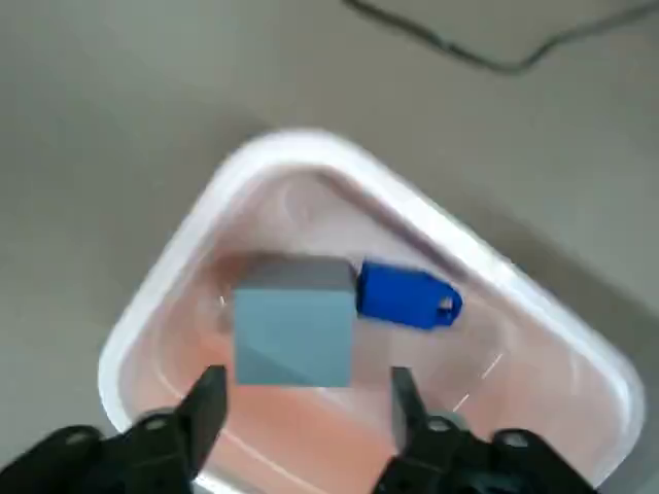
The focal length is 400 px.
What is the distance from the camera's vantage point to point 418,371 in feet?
1.296

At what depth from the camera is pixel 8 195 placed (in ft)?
1.198

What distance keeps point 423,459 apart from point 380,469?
1.111ft

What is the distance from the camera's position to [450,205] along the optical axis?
1.230 feet

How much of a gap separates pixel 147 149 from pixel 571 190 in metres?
0.395

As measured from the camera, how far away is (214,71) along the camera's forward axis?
1.141 feet

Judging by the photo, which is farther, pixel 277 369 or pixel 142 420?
pixel 277 369

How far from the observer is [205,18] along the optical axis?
0.339 metres

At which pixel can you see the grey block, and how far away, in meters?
(293, 320), 0.279 meters

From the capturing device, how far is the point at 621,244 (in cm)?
38.4

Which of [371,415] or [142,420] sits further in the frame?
[371,415]

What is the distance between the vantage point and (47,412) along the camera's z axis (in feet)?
1.346

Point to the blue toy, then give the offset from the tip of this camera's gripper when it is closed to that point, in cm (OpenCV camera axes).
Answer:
(410, 297), offset (7.6, -1.2, 18.6)

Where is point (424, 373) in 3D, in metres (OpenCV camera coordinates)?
(0.093, 0.119, 0.395)

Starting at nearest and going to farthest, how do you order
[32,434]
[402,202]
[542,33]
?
[402,202] < [542,33] < [32,434]

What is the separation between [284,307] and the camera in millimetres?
277

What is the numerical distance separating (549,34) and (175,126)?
34.0 cm

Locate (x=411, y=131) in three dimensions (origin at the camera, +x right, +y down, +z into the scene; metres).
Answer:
(0.072, -0.110, 0.361)

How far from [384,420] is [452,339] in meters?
0.108
